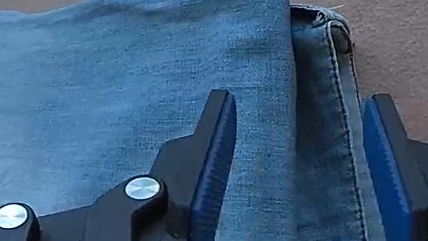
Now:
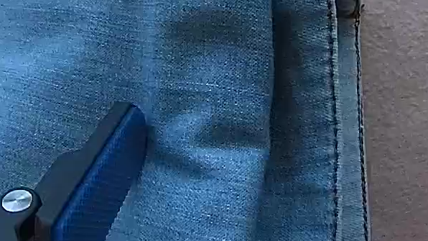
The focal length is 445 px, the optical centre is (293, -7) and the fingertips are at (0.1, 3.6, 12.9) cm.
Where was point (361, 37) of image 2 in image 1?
[355, 65]
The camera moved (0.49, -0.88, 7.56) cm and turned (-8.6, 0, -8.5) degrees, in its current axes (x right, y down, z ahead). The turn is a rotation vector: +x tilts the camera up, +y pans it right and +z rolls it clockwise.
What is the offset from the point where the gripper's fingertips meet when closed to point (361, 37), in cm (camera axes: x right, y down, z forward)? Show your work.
Same point in image 1: (355, 65)
Lens distortion: small
Without the rotation = (355, 65) rotated by (8.6, 0, 8.5) degrees = (348, 6)
Shift in y = 6 − 37 = -31 px
Pixels from centre = 6 − (-7) = 13 px
Depth = (focal length × move down − pixels from centre × move ahead) / shift = (445 × (-0.88) − 13 × 7.56) / (-31) = (-391.6 − 98.28) / (-31) = -489.88 / (-31) = 15.8 cm
Right of the camera = (x − centre x) × depth / focal length = (361 − 293) × 15.8 / 445 = 2.4 cm
Down from the camera = (y − centre y) × depth / focal length = (37 − (-7)) × 15.8 / 445 = 1.6 cm
Offset = (right, down, depth) − fingertips = (2.4, 1.6, 15.8) − (0.1, 3.6, 12.9) = (2.3, -2.0, 2.9) cm
Between the fingers? no
